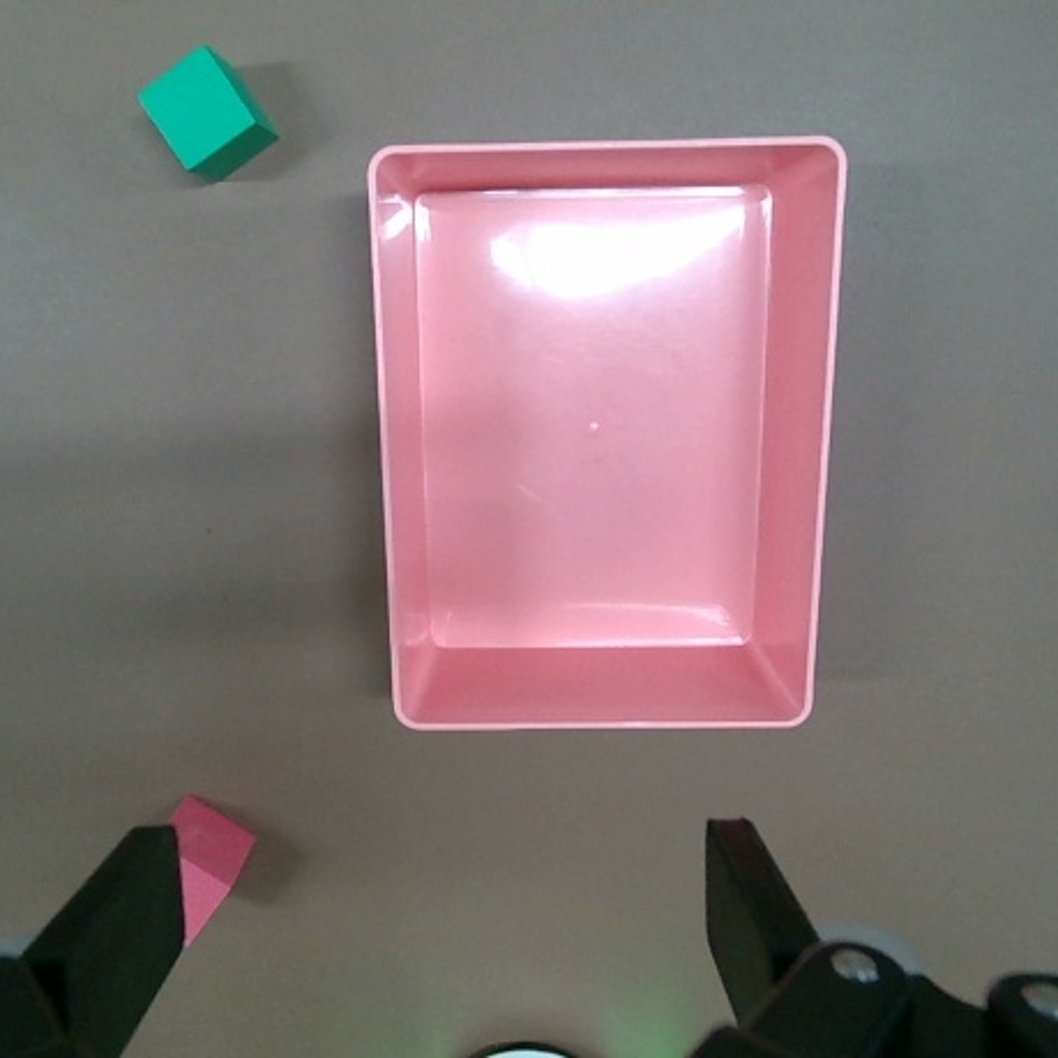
Turning the picture 90 degrees clockwise into portrait, which half would hold the green cube at (199,102), the top or bottom?
Top
Which half of the picture (right or left) would you mask so that the green cube at (199,102) disappears?
Left
